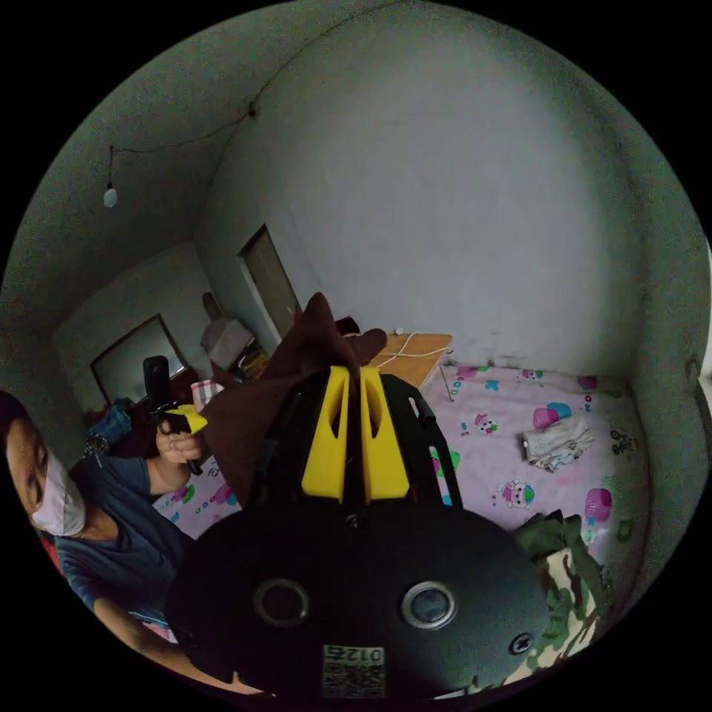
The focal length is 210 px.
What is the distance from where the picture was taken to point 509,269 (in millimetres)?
701

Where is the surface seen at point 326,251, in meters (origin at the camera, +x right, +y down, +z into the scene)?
(-0.204, -0.723, 1.259)

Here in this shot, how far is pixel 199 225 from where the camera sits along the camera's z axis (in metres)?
2.256

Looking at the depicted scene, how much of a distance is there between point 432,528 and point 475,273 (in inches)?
40.17

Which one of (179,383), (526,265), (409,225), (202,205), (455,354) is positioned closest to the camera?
(526,265)

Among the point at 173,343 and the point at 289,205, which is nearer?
the point at 289,205

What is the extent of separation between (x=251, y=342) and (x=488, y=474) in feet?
8.966

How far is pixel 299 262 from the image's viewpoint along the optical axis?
1.469m

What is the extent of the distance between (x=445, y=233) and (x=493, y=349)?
0.621 m

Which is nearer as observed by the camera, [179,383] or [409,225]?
[409,225]

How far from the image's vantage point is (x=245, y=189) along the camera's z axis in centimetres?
135.1

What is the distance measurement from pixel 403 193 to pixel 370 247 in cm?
35.0

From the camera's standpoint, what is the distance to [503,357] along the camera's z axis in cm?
93.3

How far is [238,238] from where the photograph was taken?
5.964 ft

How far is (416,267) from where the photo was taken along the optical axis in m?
0.969

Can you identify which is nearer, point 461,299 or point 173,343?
point 461,299

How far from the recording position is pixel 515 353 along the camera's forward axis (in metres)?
0.877

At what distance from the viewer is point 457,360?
113.2cm

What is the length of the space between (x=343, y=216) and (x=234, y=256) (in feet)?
5.772

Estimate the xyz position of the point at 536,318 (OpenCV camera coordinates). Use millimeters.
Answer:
(811, -194, 723)

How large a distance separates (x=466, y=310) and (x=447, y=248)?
31.2cm

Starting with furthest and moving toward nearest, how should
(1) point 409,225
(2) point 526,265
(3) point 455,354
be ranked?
(3) point 455,354 → (1) point 409,225 → (2) point 526,265

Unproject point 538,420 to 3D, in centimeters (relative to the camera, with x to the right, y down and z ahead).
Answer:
(73.8, 23.9, 63.9)
